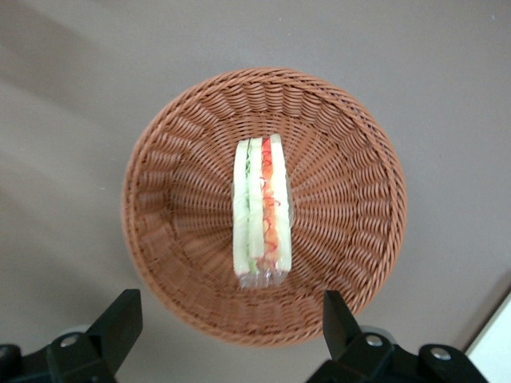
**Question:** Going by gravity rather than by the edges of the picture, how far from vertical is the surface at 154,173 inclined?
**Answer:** 31°

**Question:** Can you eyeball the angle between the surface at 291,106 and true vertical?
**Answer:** 26°

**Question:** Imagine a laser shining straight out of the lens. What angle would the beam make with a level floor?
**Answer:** 83°

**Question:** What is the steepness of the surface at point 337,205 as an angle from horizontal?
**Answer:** 9°

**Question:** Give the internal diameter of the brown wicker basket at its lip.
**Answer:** 27 cm

